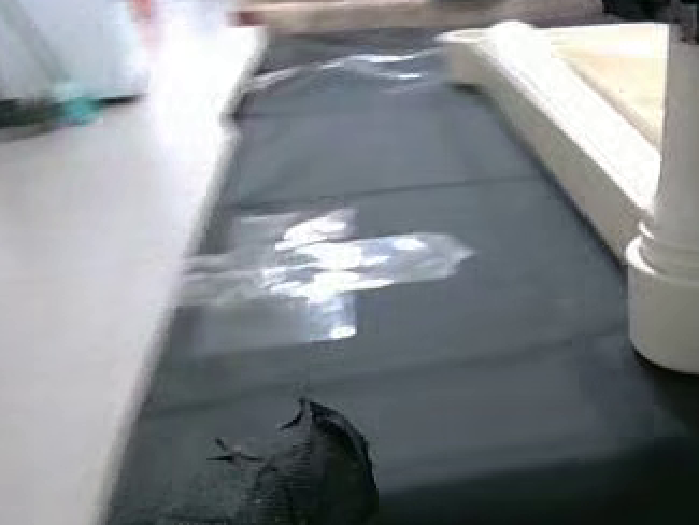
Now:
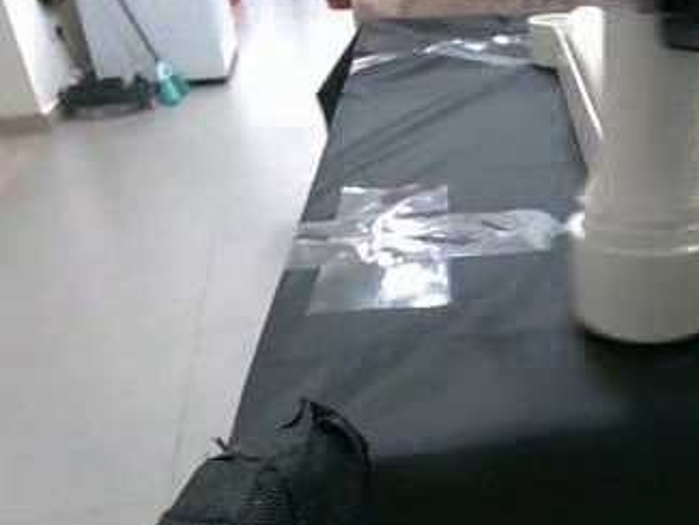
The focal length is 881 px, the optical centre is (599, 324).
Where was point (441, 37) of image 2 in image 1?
[342, 53]
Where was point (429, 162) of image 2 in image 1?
[330, 187]
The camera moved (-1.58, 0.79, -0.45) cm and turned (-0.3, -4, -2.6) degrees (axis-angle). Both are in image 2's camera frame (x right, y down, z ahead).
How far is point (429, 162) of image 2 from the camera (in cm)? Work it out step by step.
Match in image 1: (330, 187)
Lens distortion: small
Without the rotation = (330, 187) rotated by (0.3, 4, 2.6) degrees = (402, 174)
Parallax in x = 402 - 429 = -27 px
Pixels from centre = 402 - 599 = -197 px
Depth = (focal length * move right - pixels from centre * move ahead) / parallax = (881 * (-1.58) - (-197) * (-0.45)) / (-27) = (-1391.98 - 88.65) / (-27) = -1480.63 / (-27) = 54.8 cm
